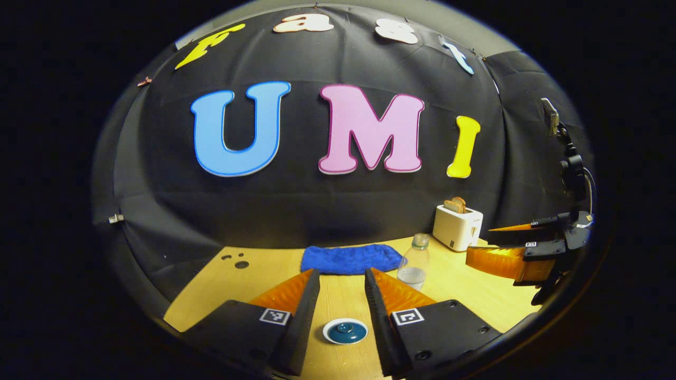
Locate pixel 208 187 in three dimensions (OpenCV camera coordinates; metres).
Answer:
(-0.395, -0.015, 0.398)

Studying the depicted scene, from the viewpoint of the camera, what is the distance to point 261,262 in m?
0.464

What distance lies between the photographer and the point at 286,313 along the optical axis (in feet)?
0.207

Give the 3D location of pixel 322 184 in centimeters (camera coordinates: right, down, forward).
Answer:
(-4.3, -2.3, 46.6)

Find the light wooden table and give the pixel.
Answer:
(475, 295)

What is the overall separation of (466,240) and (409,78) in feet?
2.096

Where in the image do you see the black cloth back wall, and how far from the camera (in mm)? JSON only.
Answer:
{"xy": [317, 211], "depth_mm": 492}

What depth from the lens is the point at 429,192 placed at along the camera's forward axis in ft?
1.703

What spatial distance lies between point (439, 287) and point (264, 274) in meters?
0.484

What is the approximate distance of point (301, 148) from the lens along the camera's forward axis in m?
0.423

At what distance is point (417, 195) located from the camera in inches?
20.39

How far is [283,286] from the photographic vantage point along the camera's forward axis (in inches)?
3.93

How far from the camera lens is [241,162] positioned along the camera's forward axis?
38.4 centimetres

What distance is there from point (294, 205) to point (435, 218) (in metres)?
0.520

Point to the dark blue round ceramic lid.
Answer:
(345,331)

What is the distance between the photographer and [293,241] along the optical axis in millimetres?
526

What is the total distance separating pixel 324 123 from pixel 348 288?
0.492 m

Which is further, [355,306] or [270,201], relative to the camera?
[270,201]
